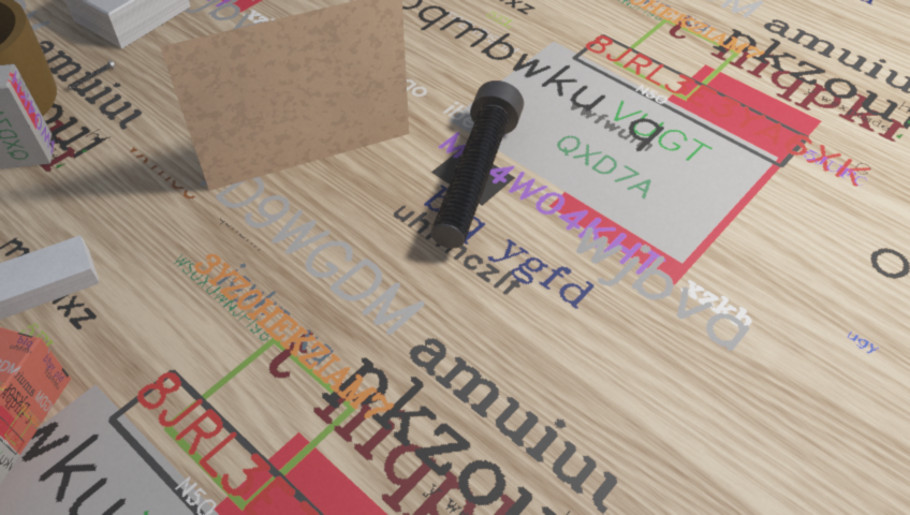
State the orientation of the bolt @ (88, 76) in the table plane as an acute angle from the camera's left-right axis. Approx. 48 deg
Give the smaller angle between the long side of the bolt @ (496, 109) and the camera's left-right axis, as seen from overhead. Approx. 74 deg
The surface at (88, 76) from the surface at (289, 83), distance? Approx. 14.5 cm
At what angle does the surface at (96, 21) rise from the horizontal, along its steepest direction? Approx. 90 deg
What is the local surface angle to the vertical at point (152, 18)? Approx. 0 deg
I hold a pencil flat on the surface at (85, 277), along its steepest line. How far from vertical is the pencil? Approx. 1 deg
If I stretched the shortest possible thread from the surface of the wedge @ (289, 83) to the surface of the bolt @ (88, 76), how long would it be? Approx. 9.7 cm
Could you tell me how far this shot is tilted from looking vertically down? Approx. 38 deg
